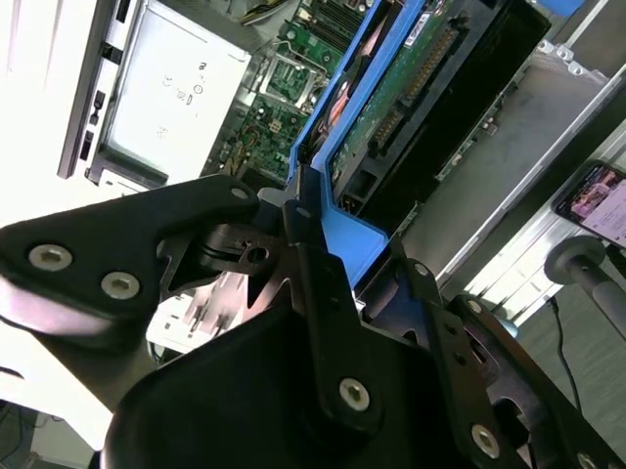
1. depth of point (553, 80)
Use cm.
36.1
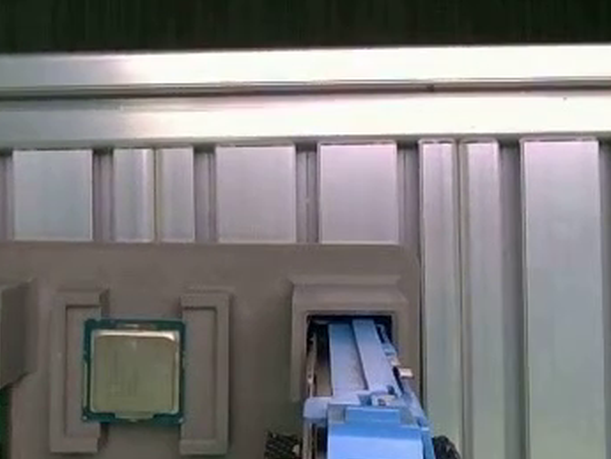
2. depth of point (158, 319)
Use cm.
26.2
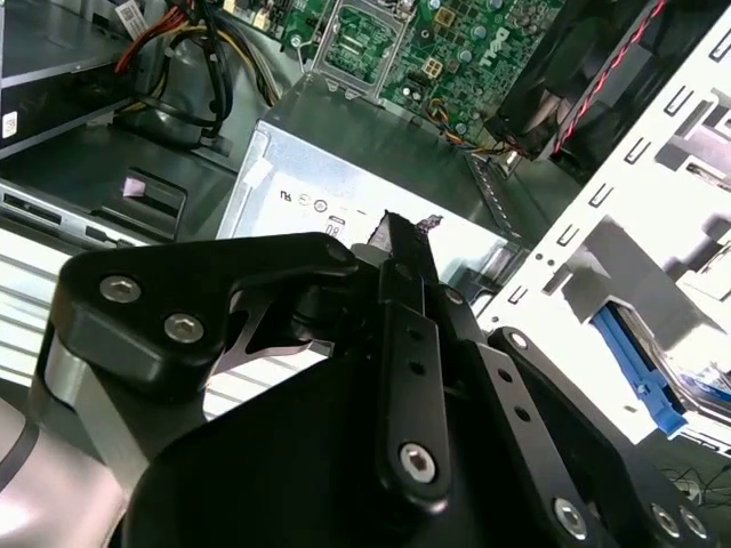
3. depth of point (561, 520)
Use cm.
6.2
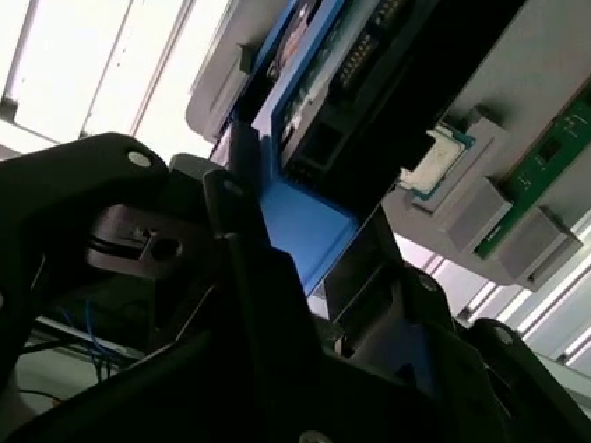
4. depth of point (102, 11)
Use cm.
24.0
